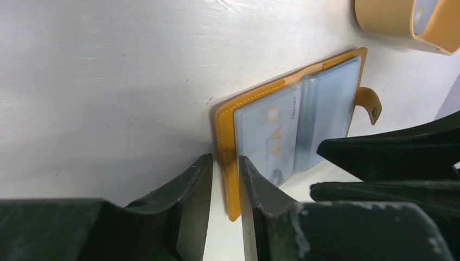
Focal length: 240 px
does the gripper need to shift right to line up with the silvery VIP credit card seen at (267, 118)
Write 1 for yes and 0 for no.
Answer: 1
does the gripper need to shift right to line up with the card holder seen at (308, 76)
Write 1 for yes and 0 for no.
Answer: 1
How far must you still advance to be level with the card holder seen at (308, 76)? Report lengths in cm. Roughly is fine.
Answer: roughly 6 cm
